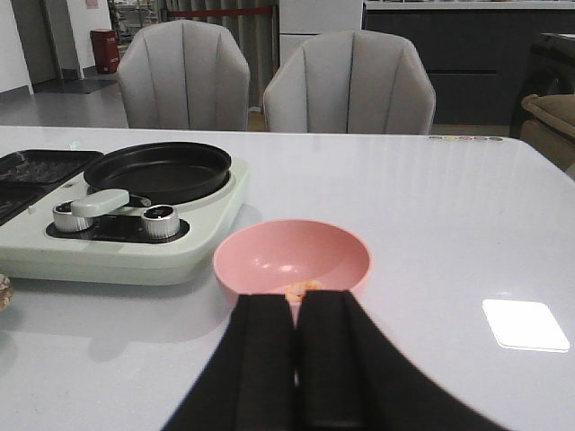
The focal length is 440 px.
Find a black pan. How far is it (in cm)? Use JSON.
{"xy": [163, 172], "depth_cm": 55.5}
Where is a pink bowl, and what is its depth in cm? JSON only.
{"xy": [272, 255], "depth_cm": 42.1}
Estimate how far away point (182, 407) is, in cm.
7.1
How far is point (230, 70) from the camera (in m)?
1.678
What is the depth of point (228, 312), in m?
0.397
